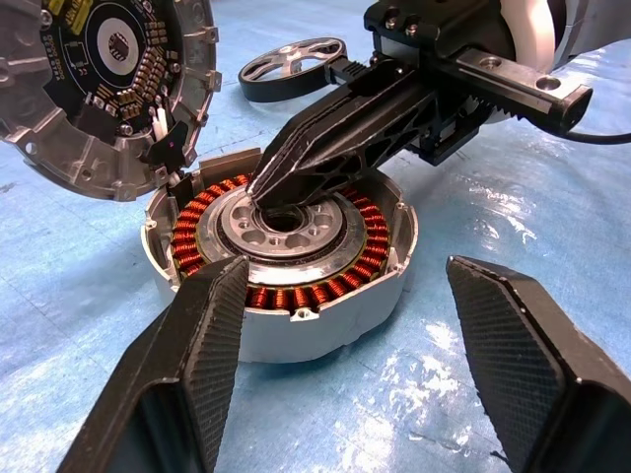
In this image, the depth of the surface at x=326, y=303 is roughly 11.3 cm.
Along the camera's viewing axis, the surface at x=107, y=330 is 13.3 cm out.
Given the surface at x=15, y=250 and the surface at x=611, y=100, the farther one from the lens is the surface at x=611, y=100.
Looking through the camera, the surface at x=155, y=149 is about 12.9 cm away.
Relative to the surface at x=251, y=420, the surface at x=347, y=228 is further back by 2.1 cm.
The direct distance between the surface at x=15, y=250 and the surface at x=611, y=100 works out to 41.0 cm.
